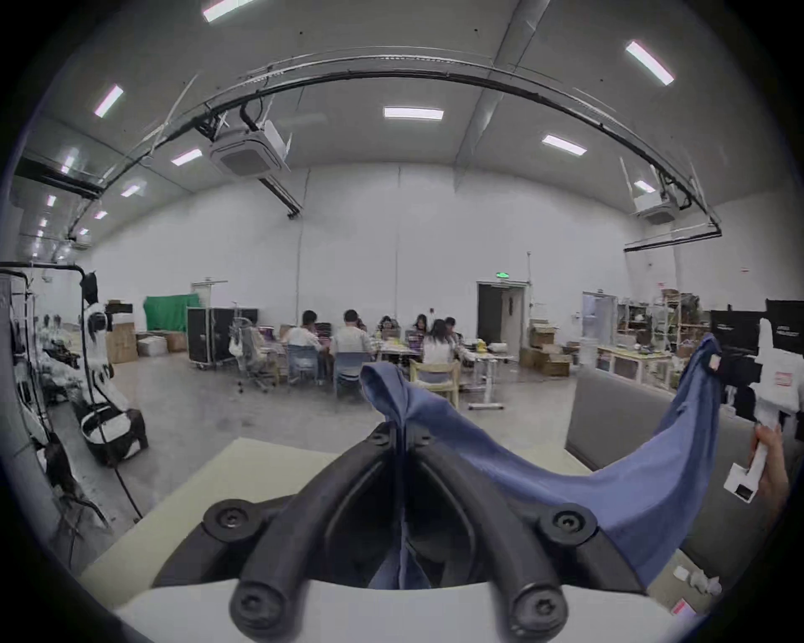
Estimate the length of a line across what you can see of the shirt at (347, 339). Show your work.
True size ≈ 48.6 cm
Edge pixels: (331, 340), (369, 338)
Size in pixels = √((369 - 331)² + (340 - 338)²) = 38 px
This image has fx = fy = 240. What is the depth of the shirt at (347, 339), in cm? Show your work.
Depth = focal length · true size / size in pixels = 240 · 48.6 / 38 = 306.9 cm
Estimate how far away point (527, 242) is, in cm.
597.8
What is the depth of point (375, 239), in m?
5.84
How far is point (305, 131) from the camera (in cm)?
412.8
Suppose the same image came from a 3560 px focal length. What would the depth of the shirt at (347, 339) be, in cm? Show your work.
Depth = focal length · true size / size in pixels = 3560 · 48.6 / 38 = 4553.1 cm
